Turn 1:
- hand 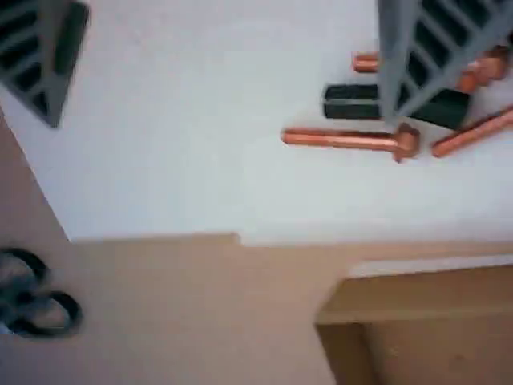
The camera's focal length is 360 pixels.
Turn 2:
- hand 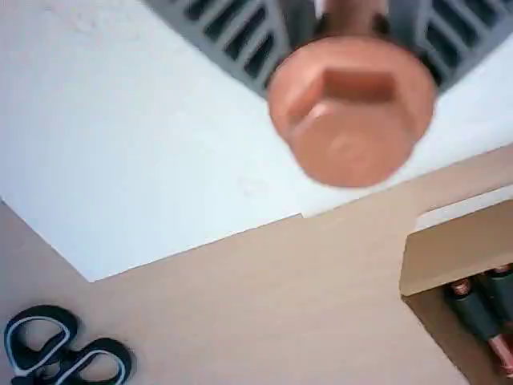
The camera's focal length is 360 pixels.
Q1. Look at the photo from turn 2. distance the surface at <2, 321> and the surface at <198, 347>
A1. From the surface at <2, 321> to the surface at <198, 347> it is 131 mm.

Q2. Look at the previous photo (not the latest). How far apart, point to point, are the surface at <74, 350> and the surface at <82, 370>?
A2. As the crow flies, the surface at <74, 350> to the surface at <82, 370> is 17 mm.

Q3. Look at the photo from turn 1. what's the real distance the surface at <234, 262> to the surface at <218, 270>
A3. The surface at <234, 262> and the surface at <218, 270> sit about 15 mm from each other.

